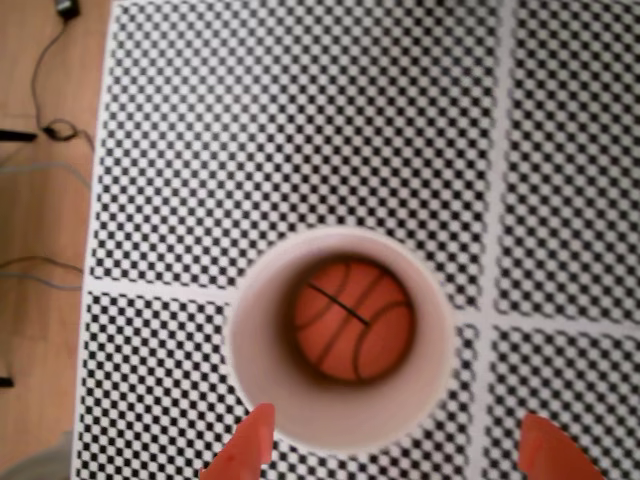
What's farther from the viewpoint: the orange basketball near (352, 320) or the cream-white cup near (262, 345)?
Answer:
the orange basketball
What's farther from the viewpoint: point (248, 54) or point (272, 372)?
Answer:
point (248, 54)
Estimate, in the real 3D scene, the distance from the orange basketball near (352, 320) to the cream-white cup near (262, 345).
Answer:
7.3 cm
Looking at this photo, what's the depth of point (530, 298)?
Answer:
22.5 cm
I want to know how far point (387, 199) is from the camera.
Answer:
23.6 cm
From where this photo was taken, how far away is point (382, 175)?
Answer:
23.7 cm
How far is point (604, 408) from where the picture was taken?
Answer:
21.7 cm
